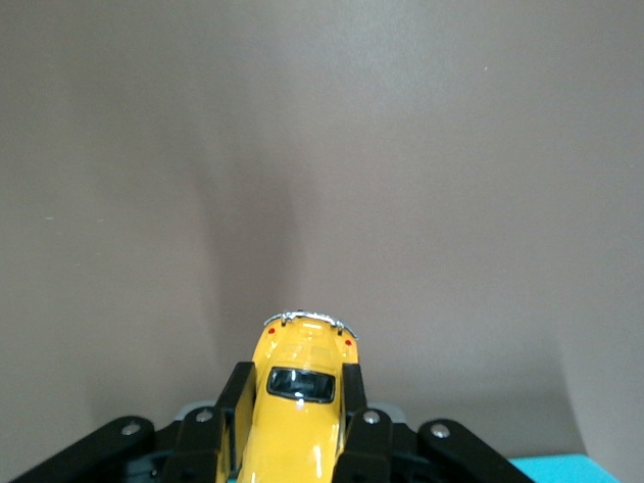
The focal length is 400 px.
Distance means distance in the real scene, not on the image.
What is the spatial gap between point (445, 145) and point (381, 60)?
69mm

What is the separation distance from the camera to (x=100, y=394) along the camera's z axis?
28.0 cm

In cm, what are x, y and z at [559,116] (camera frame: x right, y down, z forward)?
(15.4, -8.1, 25.3)

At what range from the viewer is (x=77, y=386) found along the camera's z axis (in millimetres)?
280

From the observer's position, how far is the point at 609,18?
0.25 m

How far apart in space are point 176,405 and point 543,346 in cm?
25.8

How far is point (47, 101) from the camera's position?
0.26 metres

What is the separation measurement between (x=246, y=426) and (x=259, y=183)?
0.533ft

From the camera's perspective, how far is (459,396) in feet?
0.89

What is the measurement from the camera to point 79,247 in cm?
27.2

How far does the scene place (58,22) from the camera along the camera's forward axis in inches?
10.23

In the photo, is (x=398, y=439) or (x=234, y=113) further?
(x=234, y=113)

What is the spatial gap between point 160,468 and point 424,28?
269 mm

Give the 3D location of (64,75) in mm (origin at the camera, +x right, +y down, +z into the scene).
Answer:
(-171, -111, 262)

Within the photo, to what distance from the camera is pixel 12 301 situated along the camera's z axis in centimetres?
27.7

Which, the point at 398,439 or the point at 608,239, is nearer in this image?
the point at 398,439

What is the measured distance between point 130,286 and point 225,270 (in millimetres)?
68

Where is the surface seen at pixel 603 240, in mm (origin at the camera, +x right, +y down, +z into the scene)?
(187, -1, 258)

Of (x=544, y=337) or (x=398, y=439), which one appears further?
(x=544, y=337)

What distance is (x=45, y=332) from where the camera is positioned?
10.93 inches

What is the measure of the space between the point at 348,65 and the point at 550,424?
0.28 meters
